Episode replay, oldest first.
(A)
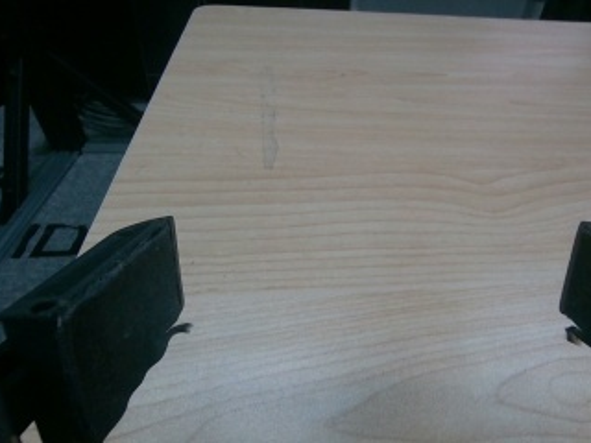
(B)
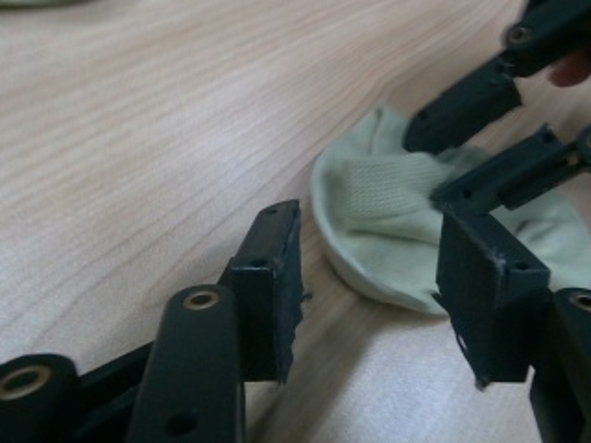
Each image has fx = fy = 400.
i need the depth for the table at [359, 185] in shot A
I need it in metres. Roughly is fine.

about 0.22 m

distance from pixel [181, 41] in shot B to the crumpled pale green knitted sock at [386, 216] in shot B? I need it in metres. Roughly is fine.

about 0.11 m

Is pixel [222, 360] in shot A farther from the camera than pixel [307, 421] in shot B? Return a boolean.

true

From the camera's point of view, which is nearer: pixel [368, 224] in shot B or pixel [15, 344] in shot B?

pixel [15, 344] in shot B

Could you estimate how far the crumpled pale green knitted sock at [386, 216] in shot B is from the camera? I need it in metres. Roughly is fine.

about 0.12 m

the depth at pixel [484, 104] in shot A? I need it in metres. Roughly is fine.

about 0.30 m

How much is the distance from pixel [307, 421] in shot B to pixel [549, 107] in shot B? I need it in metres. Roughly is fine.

about 0.20 m

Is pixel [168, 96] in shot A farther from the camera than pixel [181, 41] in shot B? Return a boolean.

true

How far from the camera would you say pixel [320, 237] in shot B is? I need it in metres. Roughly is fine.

about 0.13 m

